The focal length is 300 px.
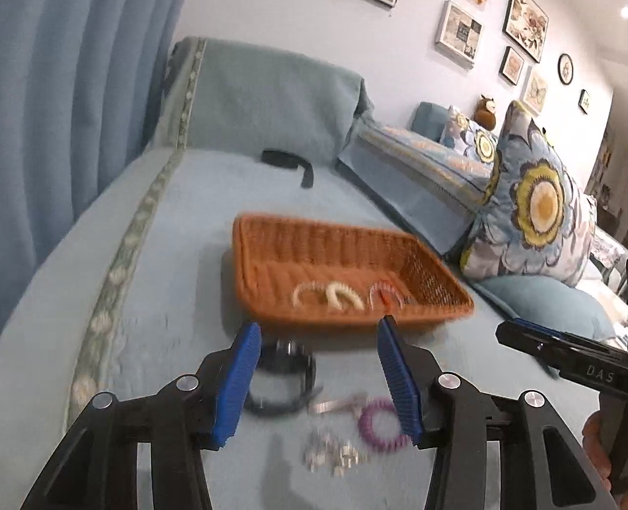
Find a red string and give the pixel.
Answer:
(383, 294)

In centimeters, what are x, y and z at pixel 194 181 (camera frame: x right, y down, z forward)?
(-28.8, -17.6, 66.1)

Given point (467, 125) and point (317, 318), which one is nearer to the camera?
point (317, 318)

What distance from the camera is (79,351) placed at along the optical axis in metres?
0.209

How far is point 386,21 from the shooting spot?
42.78 inches

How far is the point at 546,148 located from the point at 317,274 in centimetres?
53.9

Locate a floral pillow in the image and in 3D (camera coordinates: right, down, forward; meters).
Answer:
(534, 212), at (0.436, -0.083, 0.470)

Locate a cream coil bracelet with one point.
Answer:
(335, 292)

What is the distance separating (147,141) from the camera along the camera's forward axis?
0.934 metres

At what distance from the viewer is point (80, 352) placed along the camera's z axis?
0.684 ft

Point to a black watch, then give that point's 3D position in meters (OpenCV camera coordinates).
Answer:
(279,379), at (-0.032, 0.115, 0.258)

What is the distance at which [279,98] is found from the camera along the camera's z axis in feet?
3.406

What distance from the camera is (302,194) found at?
744 mm

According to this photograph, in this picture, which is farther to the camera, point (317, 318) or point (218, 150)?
point (218, 150)

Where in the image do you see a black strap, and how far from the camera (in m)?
[289,161], 1.035 m

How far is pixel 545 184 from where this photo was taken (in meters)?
0.455

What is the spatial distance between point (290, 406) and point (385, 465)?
0.097 meters

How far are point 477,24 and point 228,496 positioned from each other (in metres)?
2.053

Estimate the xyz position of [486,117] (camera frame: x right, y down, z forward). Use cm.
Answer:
(102.6, -81.9, 142.3)

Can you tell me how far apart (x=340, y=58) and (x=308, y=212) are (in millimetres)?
969

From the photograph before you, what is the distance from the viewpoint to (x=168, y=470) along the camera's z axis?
46 millimetres

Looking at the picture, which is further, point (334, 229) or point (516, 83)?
point (516, 83)

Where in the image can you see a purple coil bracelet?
[379, 428]
